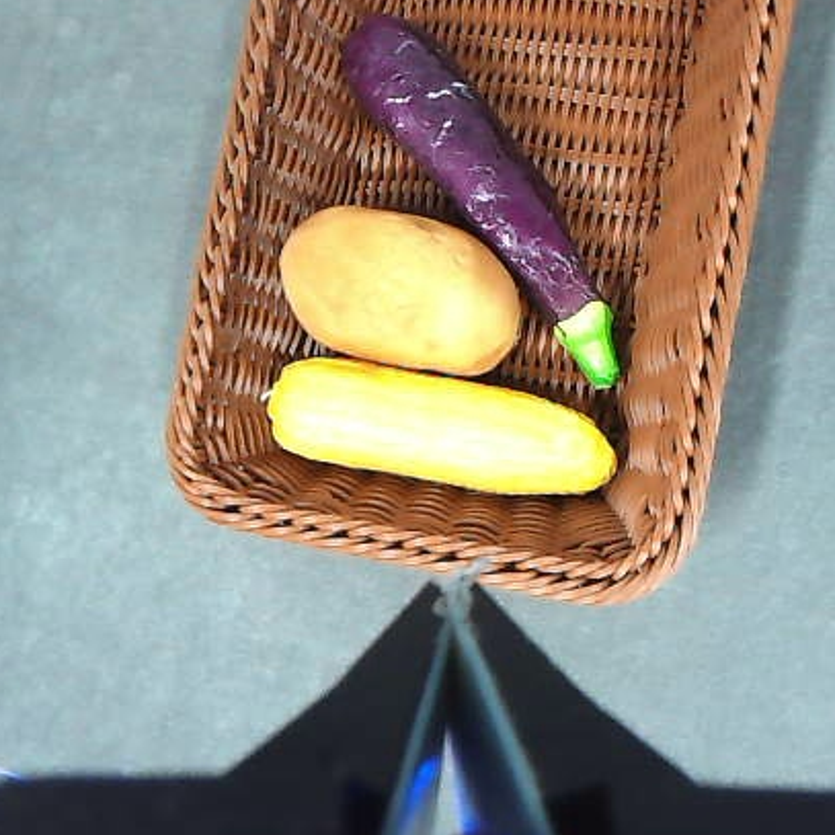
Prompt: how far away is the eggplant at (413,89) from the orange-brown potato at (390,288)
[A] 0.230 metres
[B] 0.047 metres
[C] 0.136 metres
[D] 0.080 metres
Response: D

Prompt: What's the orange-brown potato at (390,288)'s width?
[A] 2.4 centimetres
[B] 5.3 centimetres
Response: B

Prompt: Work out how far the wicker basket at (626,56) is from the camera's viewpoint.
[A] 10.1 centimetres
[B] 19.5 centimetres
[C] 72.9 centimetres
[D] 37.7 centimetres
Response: D

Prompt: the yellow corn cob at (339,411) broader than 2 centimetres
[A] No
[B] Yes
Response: B

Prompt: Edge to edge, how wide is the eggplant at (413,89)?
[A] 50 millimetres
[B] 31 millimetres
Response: B

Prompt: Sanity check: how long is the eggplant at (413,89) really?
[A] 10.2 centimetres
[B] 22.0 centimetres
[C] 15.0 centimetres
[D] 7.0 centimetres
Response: C

